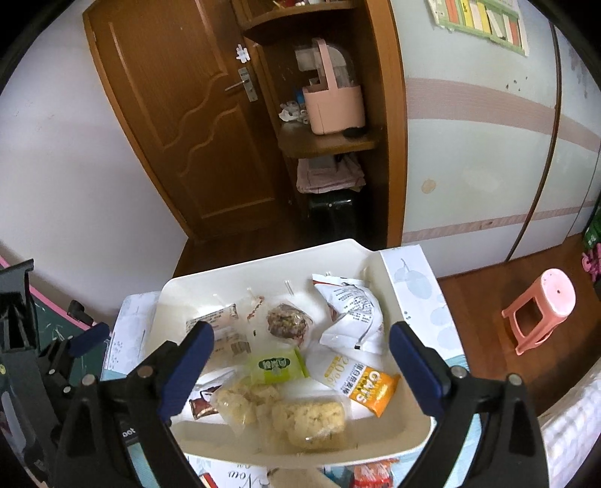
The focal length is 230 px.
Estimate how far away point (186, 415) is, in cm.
24.5
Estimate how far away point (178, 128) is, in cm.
98.6
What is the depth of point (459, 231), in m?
0.758
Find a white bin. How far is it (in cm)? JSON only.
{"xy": [361, 439], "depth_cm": 18.6}
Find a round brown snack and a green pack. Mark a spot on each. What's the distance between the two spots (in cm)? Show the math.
Round brown snack: pixel (287, 323), depth: about 29.3 cm
Green pack: pixel (276, 366), depth: about 24.9 cm
Gap in the image plane: about 4.4 cm
Depth gap = 29.3 - 24.9 = 4.4 cm
Distance = sqrt(gap in the image plane^2 + depth gap^2) = sqrt(4.4^2 + 4.4^2) = 6.2 cm
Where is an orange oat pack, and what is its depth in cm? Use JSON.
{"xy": [361, 379], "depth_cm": 22.4}
